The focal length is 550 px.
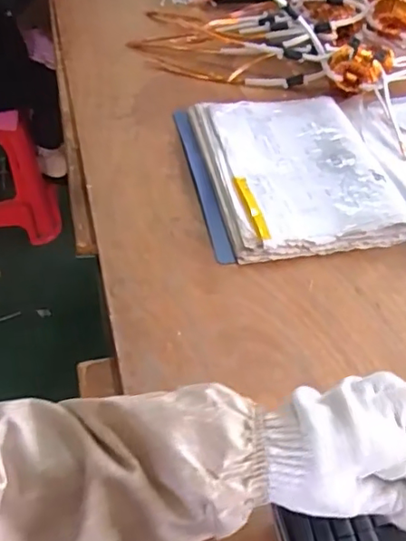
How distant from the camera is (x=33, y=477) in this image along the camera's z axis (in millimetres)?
366

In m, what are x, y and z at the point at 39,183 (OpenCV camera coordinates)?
(-0.457, -0.248, 1.581)

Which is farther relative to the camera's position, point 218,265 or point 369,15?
point 369,15

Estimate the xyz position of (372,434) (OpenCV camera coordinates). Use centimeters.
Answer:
(11.0, 10.5, 35.3)

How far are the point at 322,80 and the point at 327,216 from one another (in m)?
0.341

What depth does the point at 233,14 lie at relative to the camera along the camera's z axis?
955 millimetres

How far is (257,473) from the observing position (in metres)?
0.344

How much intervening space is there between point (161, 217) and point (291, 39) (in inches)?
18.31

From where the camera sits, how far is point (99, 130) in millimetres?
764

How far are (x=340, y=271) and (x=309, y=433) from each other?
0.916 ft

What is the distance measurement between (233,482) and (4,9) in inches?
42.10

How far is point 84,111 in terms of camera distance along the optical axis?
2.629ft

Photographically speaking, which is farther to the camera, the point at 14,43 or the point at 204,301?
the point at 14,43

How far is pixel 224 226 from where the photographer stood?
618mm

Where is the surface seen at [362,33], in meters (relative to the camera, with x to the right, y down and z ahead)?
(0.277, -0.413, 0.913)

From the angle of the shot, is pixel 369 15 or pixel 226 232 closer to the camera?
pixel 226 232

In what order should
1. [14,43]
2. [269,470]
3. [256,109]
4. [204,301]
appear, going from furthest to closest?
[14,43] → [256,109] → [204,301] → [269,470]

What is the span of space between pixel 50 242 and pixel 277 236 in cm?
115.0

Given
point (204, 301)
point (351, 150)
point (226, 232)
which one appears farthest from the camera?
point (351, 150)

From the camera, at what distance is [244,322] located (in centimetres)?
53.9

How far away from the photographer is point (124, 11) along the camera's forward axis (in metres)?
1.056

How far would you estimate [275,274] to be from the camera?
22.92 inches

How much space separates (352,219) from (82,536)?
1.369 ft
